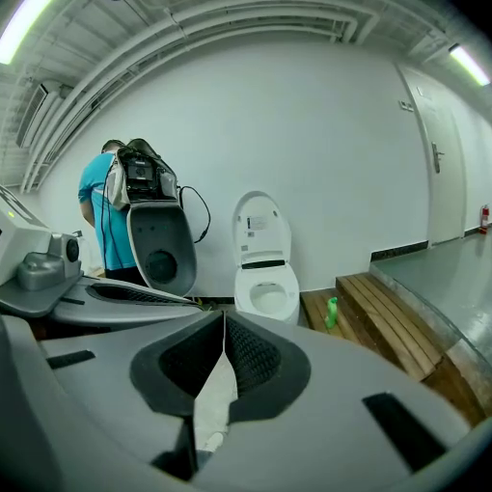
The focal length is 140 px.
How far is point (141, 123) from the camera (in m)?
1.005
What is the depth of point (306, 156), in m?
0.886
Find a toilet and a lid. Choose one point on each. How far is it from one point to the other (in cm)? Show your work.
Toilet: pixel (266, 284), depth: about 90.8 cm
Lid: pixel (260, 231), depth: about 102.4 cm
Gap across the image: about 35.4 cm
Depth gap = 102.4 - 90.8 = 11.6 cm
Total distance = sqrt(gap across the image^2 + depth gap^2) = sqrt(35.4^2 + 11.6^2) = 37.3 cm
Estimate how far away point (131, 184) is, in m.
0.569
